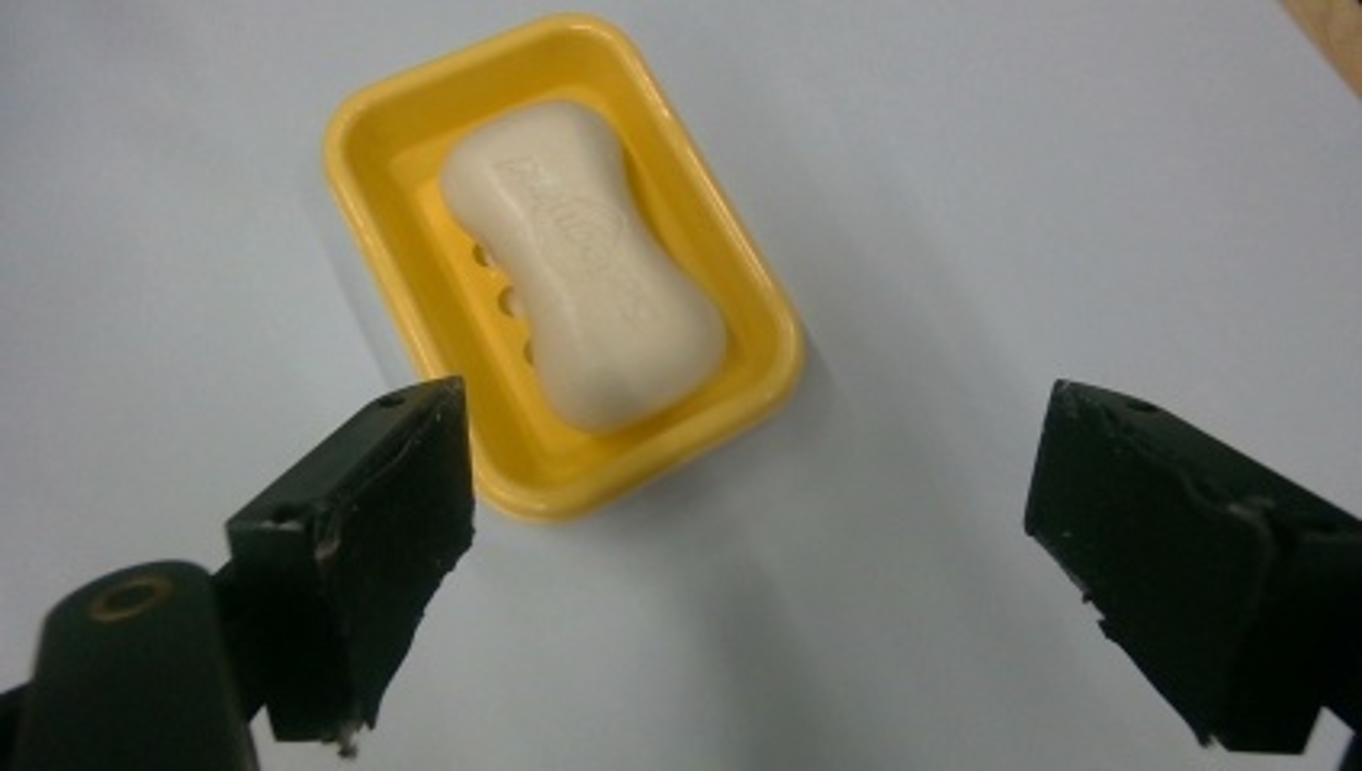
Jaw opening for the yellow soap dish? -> 4 inches
